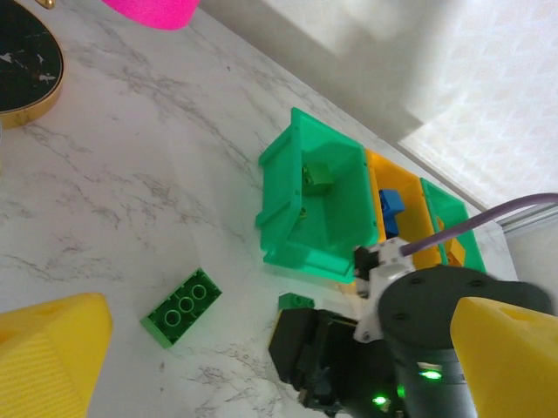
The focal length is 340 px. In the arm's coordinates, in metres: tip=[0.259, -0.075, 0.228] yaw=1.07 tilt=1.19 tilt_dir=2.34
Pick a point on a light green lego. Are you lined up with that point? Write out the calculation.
Light green lego: pixel (181, 306)
Where the gripper would land if it went straight down: (104, 378)
Offset right in the image ~ 0.043 m
Offset up in the image ~ 0.058 m
Image right, in the arm's axes = (cos(yaw), sin(yaw)) = (cos(1.07), sin(1.07)) = (0.480, 0.877)
Image up, in the arm's axes = (-sin(yaw), cos(yaw)) = (-0.877, 0.480)
Move = offset right * image right + offset up * image up = 0.043 * (0.480, 0.877) + 0.058 * (-0.877, 0.480) = (-0.030, 0.066) m
Goal = tip + move = (0.259, -0.075) + (-0.030, 0.066) = (0.229, -0.009) m
Distance to move = sqrt((-0.030)**2 + 0.066**2) = 0.072 m
Lined up (within 0.02 m)? 0.072 >= 0.02, so no
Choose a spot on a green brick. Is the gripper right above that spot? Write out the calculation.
Green brick: pixel (317, 178)
Where the gripper would land if it went straight down: (104, 378)
Offset right in the image ~ 0.188 m
Offset up in the image ~ 0.249 m
Image right, in the arm's axes = (cos(yaw), sin(yaw)) = (cos(1.07), sin(1.07)) = (0.480, 0.877)
Image up, in the arm's axes = (-sin(yaw), cos(yaw)) = (-0.877, 0.480)
Move = offset right * image right + offset up * image up = 0.188 * (0.480, 0.877) + 0.249 * (-0.877, 0.480) = (-0.128, 0.284) m
Goal = tip + move = (0.259, -0.075) + (-0.128, 0.284) = (0.131, 0.209) m
Distance to move = sqrt((-0.128)**2 + 0.284**2) = 0.312 m
Lined up (within 0.02 m)? 0.312 >= 0.02, so no
